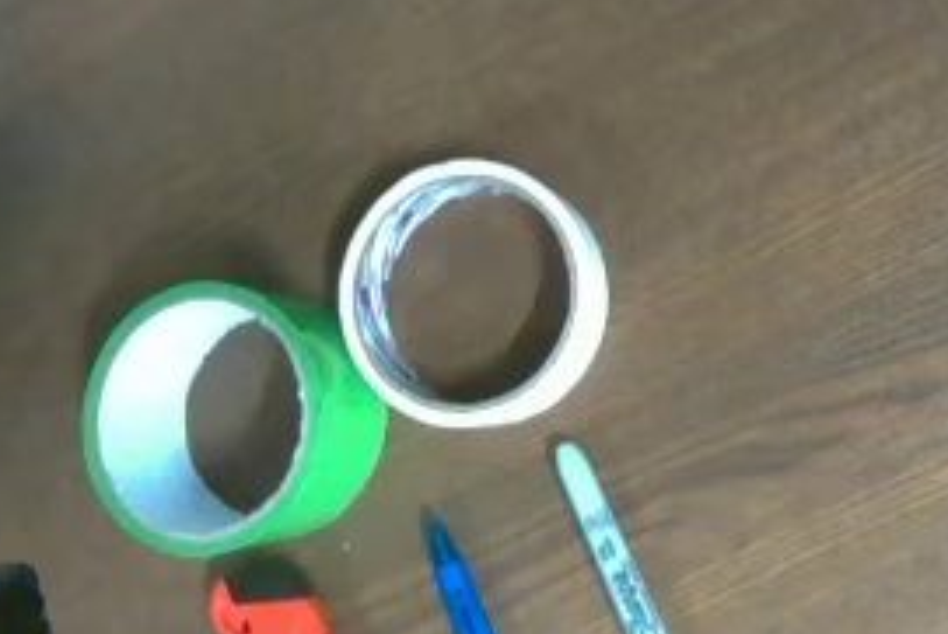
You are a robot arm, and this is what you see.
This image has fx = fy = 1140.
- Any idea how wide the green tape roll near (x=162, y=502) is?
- 95 millimetres
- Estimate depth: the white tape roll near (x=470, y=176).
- 394 millimetres
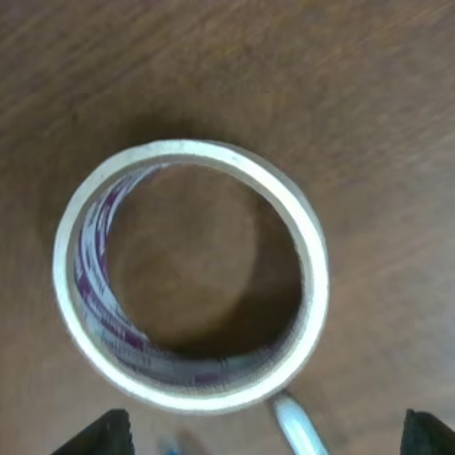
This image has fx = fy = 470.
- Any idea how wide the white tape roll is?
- 91 millimetres
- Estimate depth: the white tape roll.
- 169 millimetres
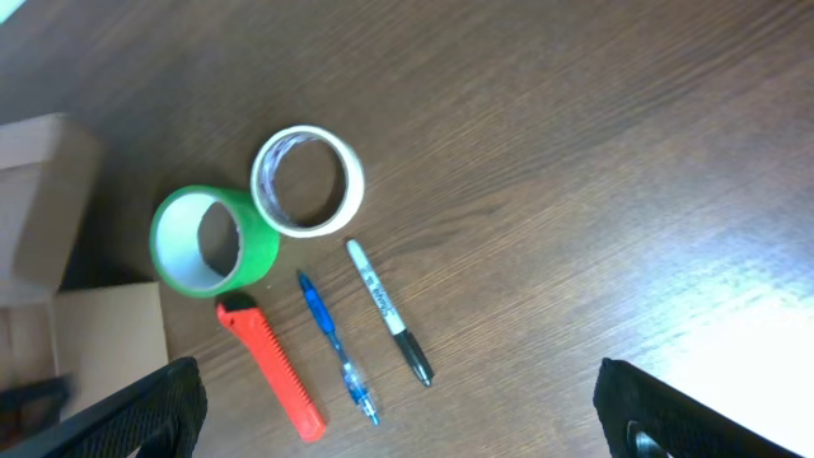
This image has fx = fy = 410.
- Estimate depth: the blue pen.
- 354 millimetres
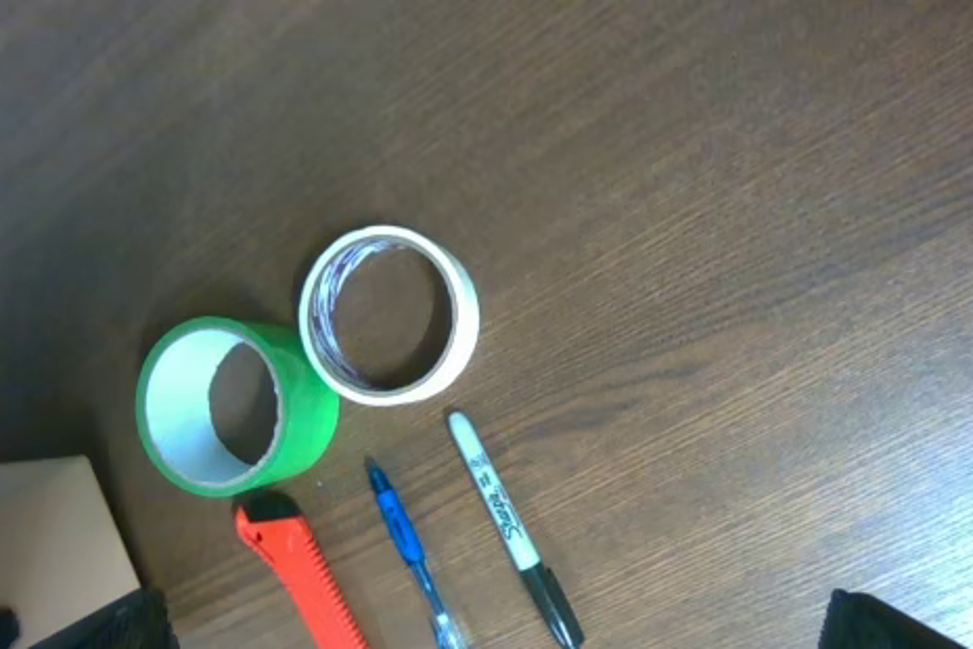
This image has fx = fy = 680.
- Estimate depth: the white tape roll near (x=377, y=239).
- 348 millimetres
